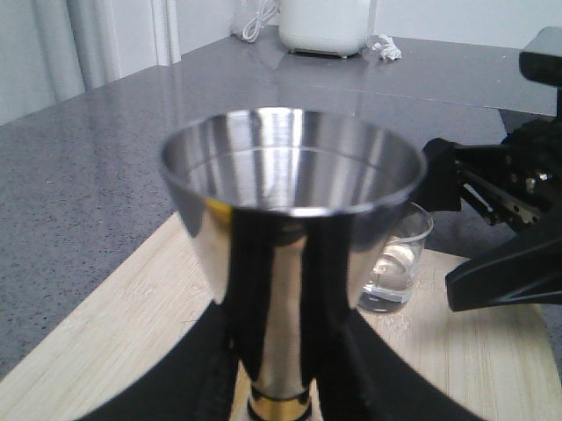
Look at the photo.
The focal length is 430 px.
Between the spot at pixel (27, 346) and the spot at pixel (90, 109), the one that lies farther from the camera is the spot at pixel (90, 109).
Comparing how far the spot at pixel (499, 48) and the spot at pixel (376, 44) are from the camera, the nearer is the spot at pixel (376, 44).
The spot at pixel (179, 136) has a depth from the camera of 8.3cm.
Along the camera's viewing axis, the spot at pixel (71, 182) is 43.3cm out.
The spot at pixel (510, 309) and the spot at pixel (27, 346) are 30.1cm apart.
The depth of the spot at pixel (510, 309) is 28.4cm.
